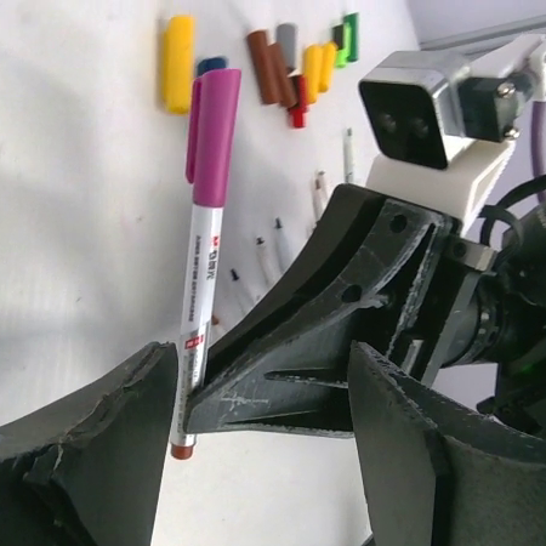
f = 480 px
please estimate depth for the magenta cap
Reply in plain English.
The depth of the magenta cap is 13.3 cm.
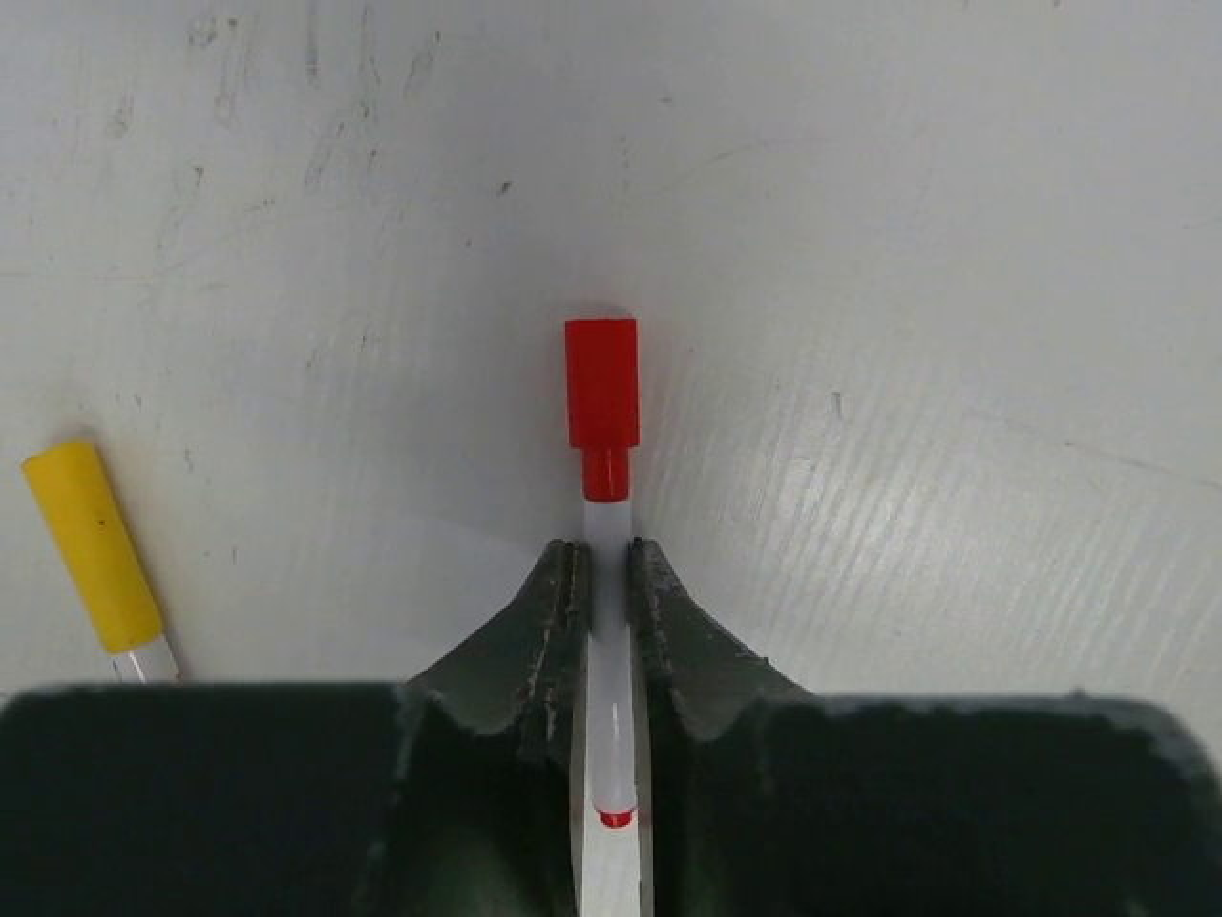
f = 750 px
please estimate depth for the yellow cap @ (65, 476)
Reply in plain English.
The depth of the yellow cap @ (65, 476) is 14.2 cm.
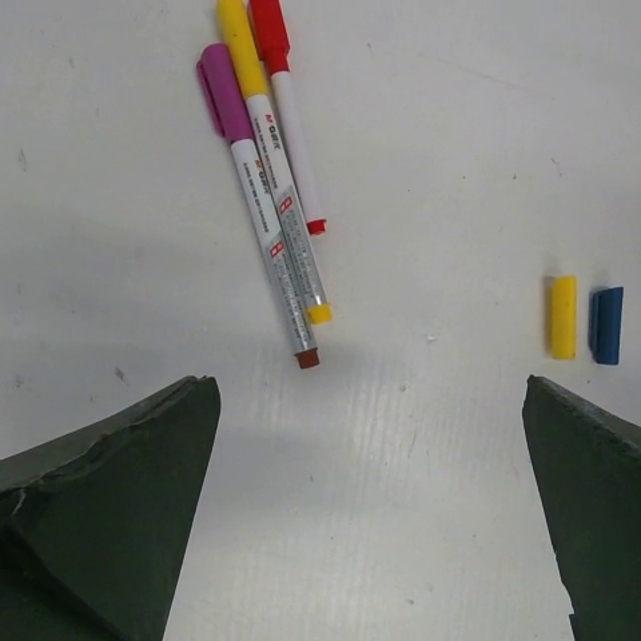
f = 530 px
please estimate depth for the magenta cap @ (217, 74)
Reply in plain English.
The depth of the magenta cap @ (217, 74) is 21.6 cm.
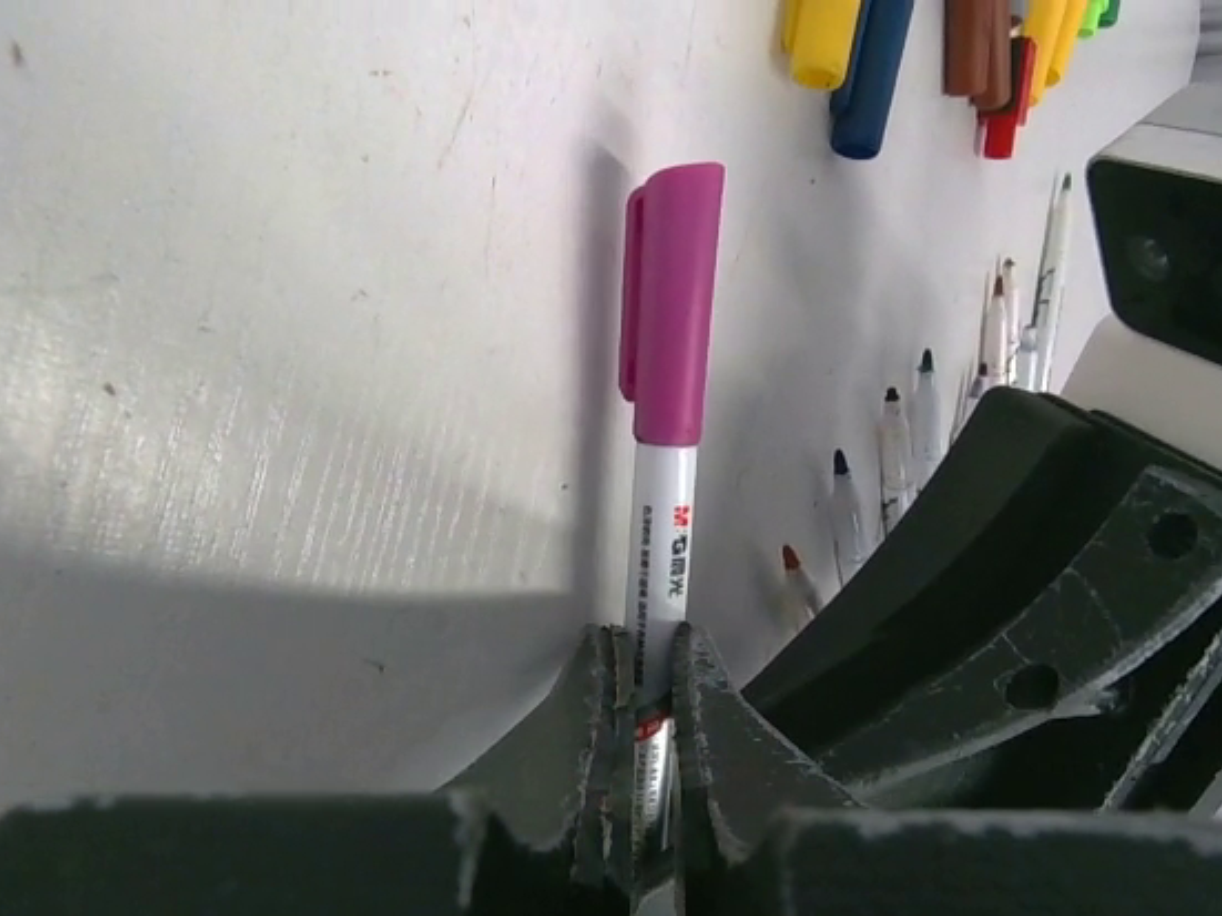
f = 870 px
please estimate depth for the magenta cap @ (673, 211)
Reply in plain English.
The depth of the magenta cap @ (673, 211) is 12.3 cm.
